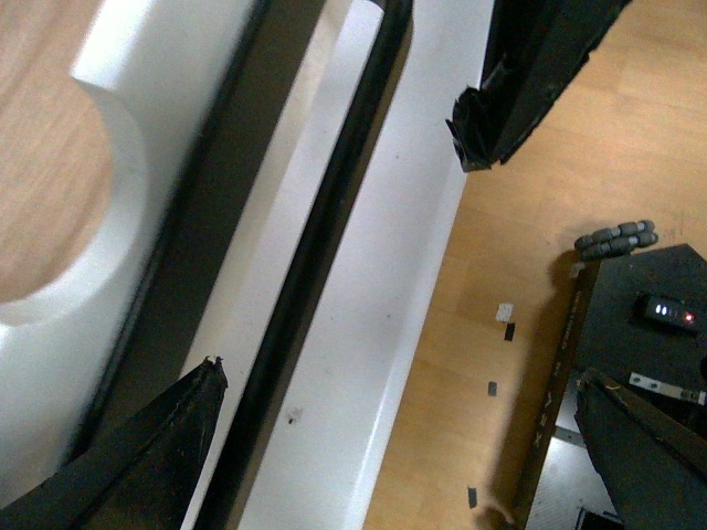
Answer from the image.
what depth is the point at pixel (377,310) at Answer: 0.259 metres
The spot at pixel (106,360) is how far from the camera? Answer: 0.089 metres
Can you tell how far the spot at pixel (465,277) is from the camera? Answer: 0.982 metres
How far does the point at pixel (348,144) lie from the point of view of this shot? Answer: 0.111 metres
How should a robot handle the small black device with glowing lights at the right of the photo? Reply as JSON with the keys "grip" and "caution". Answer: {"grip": "hold it gently by its sides", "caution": "it appears to be powered on, so avoid pressing it or pulling anything attached to it"}
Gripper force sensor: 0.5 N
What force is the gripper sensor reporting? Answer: 0.5 N
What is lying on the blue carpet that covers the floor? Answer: The floor isn't blue carpet; it is a light brown wood-look surface, with a few small bits of tape or paper on it.
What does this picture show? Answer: A close, tilted view from a gripper's camera shows white furniture panels with dark gaps between them, dark gripper parts at the edges, and a wood-look floor with black equipment on the right.
